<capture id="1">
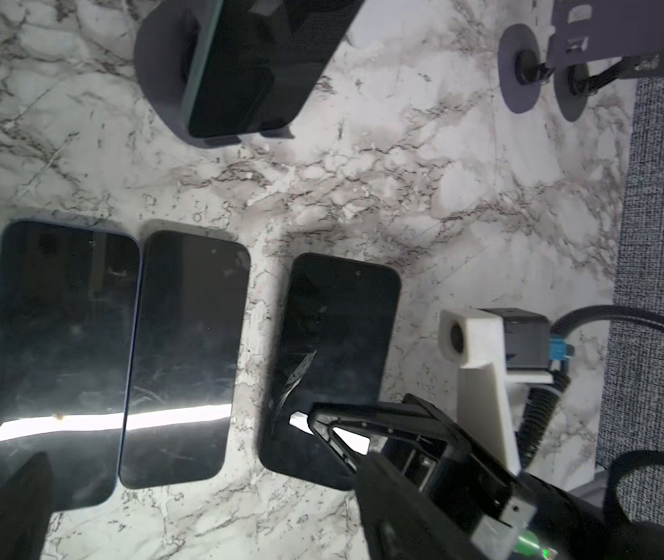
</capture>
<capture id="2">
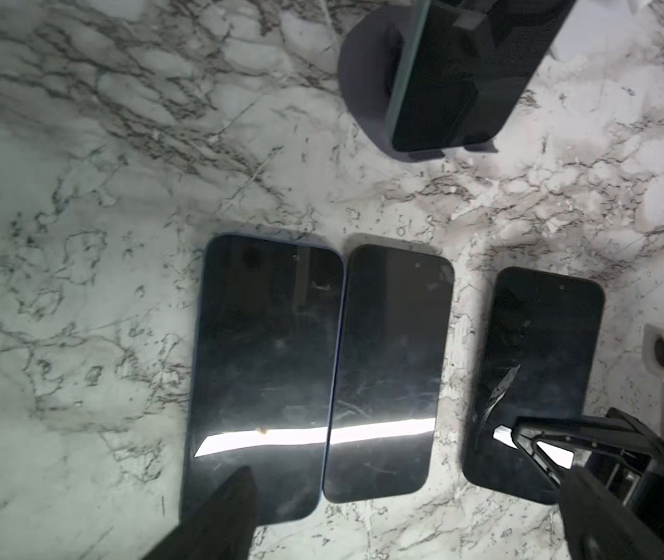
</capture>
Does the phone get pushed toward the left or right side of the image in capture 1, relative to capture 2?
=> left
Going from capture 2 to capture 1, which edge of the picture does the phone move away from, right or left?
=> right
